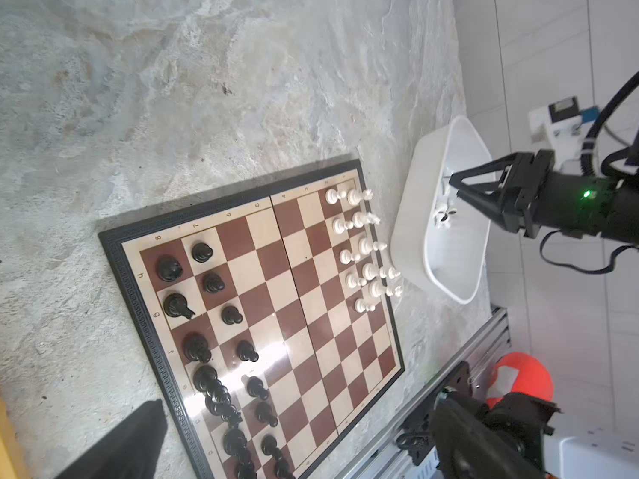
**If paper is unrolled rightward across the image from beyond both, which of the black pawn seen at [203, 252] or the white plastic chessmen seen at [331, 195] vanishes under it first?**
the black pawn

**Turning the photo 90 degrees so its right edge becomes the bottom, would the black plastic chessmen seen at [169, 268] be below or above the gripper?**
above

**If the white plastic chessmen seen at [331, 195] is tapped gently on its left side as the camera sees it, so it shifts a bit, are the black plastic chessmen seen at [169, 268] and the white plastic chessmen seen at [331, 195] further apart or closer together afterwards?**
further apart

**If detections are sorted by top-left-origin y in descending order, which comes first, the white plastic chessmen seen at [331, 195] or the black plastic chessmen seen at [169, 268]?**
the black plastic chessmen

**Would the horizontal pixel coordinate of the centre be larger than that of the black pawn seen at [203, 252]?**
yes

